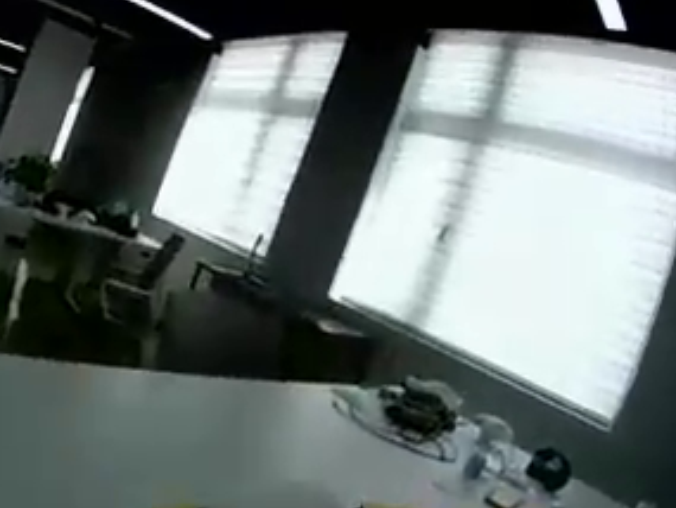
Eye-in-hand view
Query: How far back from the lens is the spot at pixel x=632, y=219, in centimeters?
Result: Roughly 202.9 centimeters
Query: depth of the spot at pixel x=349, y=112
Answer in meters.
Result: Roughly 3.201 meters
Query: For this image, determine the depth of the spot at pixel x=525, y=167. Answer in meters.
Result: Roughly 2.438 meters
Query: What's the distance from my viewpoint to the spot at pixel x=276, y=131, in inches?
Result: Roughly 145.8 inches
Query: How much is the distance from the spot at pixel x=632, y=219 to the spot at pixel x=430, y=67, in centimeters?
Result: Roughly 154.1 centimeters
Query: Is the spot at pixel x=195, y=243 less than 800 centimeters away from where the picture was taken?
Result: Yes
